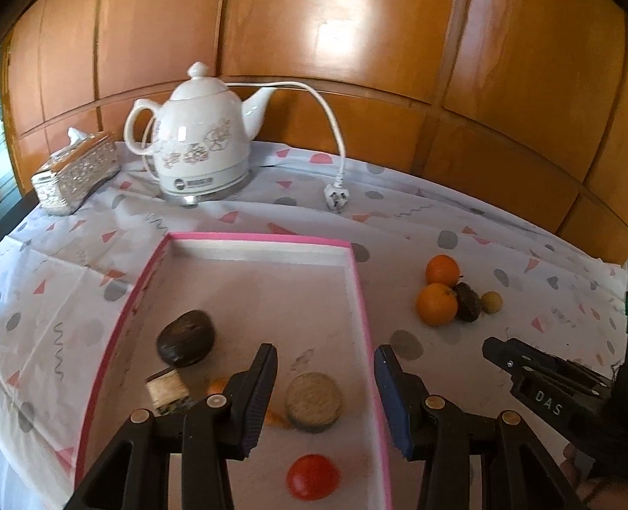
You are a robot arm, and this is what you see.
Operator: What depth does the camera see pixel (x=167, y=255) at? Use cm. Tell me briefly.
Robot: Relative to the camera, pixel (x=167, y=255) sits at a depth of 23 cm.
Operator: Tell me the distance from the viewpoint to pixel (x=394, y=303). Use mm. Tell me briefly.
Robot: The estimated depth of pixel (x=394, y=303) from the camera is 240 mm.
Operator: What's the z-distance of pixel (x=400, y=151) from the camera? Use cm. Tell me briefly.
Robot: Measured from the camera, pixel (x=400, y=151) is 42 cm away.
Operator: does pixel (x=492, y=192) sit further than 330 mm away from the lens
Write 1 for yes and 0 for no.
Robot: 1
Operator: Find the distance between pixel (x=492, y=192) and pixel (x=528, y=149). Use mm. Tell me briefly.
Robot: The segment joining pixel (x=492, y=192) and pixel (x=528, y=149) has a length of 121 mm.
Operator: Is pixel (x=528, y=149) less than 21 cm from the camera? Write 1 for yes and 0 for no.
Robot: 0
